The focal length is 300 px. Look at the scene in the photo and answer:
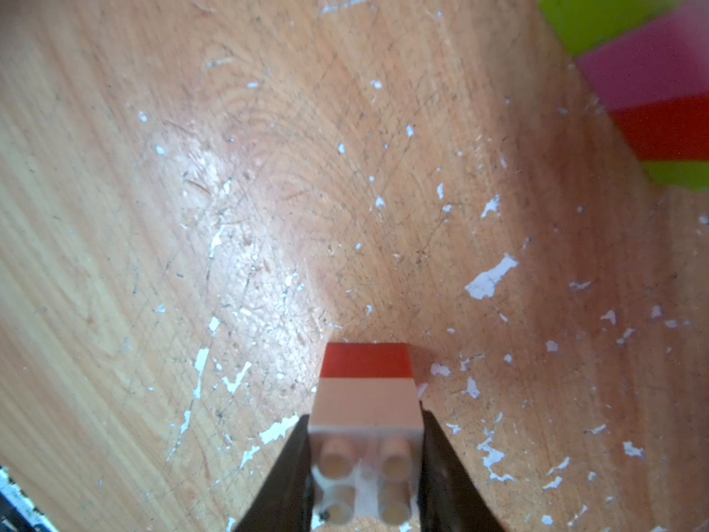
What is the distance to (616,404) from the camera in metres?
0.11

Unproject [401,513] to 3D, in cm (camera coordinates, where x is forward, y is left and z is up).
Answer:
(7.6, -1.2, -5.9)

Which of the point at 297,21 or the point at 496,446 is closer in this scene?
the point at 297,21

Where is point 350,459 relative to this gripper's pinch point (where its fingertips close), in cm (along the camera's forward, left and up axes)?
(-2.1, 0.6, 0.4)

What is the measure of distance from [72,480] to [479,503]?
17.5cm

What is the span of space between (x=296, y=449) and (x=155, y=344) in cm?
7.1

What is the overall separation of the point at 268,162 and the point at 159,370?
0.285 feet

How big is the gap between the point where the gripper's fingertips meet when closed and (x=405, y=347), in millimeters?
27

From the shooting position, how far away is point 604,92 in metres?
0.08

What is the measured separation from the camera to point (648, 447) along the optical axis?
0.12 metres

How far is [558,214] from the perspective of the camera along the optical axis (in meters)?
0.09

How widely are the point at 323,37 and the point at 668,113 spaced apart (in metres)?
0.09

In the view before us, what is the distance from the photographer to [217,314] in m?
0.11

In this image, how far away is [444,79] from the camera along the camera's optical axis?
82mm

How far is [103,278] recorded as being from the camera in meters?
0.11

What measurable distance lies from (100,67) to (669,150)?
0.521 ft

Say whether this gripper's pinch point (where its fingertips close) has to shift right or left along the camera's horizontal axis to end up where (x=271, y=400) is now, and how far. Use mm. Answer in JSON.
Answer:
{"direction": "left", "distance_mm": 37}

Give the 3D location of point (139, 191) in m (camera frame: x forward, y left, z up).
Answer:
(0.097, 0.068, 0.022)

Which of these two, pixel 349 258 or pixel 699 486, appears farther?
pixel 699 486

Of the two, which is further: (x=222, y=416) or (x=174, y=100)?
(x=222, y=416)

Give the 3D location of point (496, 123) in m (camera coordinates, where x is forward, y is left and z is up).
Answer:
(0.085, -0.042, 0.039)

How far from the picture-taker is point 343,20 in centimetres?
8.0

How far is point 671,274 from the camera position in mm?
95

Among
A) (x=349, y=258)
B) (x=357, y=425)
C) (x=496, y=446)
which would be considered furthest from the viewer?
(x=496, y=446)

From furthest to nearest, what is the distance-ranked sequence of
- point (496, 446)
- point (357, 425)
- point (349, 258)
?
1. point (496, 446)
2. point (349, 258)
3. point (357, 425)

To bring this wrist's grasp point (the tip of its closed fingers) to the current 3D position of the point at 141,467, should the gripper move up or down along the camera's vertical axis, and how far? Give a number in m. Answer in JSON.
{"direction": "down", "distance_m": 0.033}

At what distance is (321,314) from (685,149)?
111 mm
